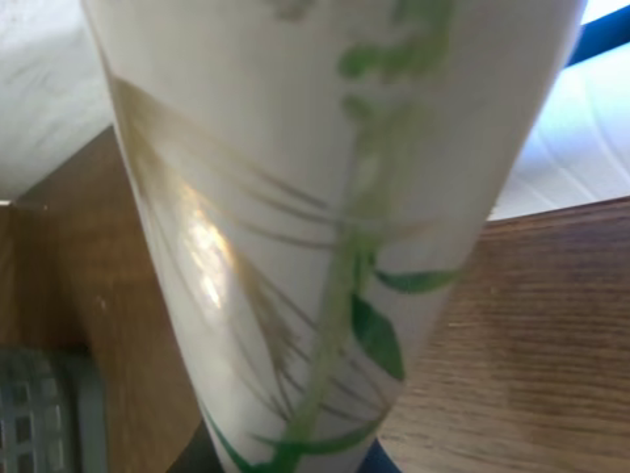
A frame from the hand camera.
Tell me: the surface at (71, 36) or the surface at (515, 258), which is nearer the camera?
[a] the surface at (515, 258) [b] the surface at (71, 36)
a
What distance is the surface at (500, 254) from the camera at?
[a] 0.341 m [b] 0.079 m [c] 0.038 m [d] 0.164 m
d
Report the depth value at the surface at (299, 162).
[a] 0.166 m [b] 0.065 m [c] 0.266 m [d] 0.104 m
d
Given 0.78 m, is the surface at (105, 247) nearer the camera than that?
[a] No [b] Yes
b
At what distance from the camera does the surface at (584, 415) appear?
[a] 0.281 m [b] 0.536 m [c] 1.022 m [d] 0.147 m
d
